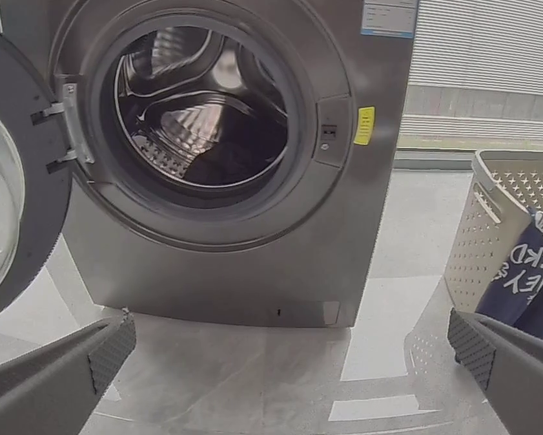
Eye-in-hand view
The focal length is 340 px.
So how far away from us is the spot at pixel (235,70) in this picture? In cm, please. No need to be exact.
Around 50 cm

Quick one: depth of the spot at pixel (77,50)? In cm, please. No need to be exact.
Around 39 cm

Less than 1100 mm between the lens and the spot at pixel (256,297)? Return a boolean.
True

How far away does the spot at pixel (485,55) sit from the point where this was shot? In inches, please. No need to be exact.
Around 41 in

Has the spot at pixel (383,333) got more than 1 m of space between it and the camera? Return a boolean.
False

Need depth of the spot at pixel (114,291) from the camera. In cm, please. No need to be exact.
Around 69 cm

